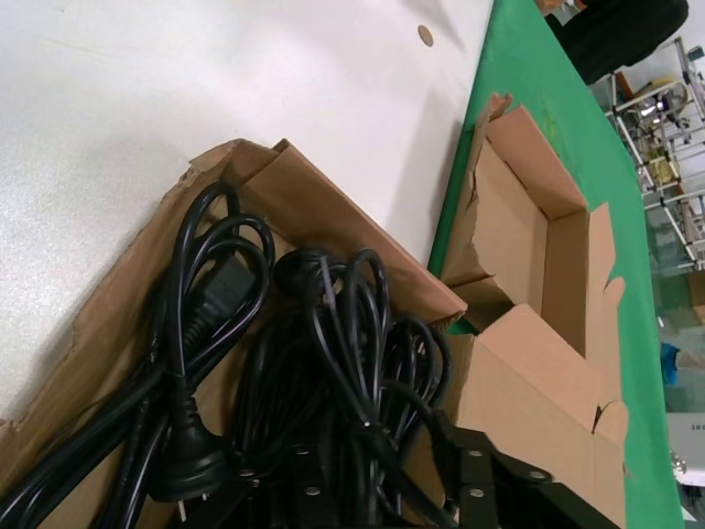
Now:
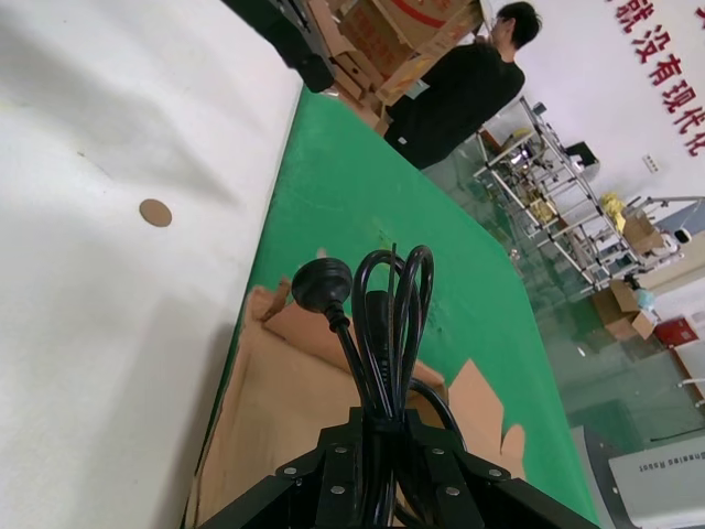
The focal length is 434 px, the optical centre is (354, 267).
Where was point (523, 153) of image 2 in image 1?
[658, 105]
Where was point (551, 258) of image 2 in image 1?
[654, 226]
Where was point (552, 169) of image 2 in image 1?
[687, 128]
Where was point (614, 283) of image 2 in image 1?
out of view
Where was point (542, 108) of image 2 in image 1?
[699, 53]
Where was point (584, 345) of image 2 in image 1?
[665, 319]
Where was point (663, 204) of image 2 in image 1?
out of view
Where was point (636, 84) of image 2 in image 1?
out of view
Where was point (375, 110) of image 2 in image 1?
hidden
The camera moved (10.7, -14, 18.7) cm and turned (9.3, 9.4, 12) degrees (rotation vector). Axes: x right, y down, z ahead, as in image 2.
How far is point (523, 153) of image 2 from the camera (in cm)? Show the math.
In image 1: (658, 105)
Lens distortion: small
Without the rotation = (658, 105) rotated by (-9.3, -9.4, -12) degrees = (523, 147)
Disparity in y = 147 − 153 = -6 px, too small to triangulate
Estimated depth ≈ 470.1 cm
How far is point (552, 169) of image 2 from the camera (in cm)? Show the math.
In image 1: (687, 128)
Lens distortion: small
Without the rotation = (687, 128) rotated by (-9.3, -9.4, -12) degrees = (551, 162)
Disparity in y = 162 − 169 = -7 px, too small to triangulate
Estimated depth ≈ 466.0 cm
